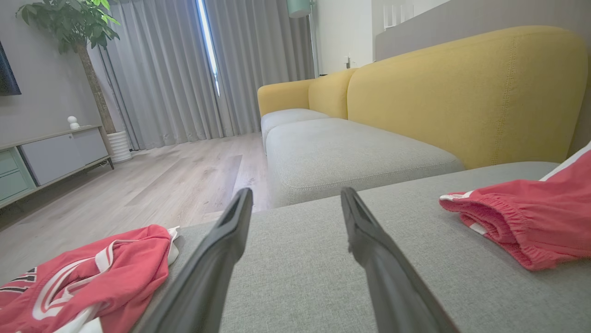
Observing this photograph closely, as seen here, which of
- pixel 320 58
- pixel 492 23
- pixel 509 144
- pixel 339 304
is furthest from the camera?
pixel 320 58

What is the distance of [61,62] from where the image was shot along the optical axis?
7.542 ft

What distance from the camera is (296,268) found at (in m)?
0.254

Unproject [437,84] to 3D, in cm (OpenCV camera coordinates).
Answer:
(48.5, -31.7, 76.2)

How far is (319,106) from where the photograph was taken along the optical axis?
2.256 metres

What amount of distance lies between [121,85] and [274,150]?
11.118ft

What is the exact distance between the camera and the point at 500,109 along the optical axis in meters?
0.578

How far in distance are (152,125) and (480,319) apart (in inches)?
158.43

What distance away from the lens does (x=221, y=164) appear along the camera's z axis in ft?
6.890

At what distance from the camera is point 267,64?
3349 millimetres

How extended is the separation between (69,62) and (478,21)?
3717 millimetres

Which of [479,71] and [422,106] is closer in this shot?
[479,71]

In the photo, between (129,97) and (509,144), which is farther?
(129,97)

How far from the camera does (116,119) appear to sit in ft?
10.285

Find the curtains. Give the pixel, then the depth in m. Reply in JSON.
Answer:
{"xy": [162, 69], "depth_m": 3.149}

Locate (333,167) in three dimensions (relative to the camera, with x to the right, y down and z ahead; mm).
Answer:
(106, -27, 641)

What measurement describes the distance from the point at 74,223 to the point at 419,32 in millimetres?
2310

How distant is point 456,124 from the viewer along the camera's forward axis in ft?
2.300
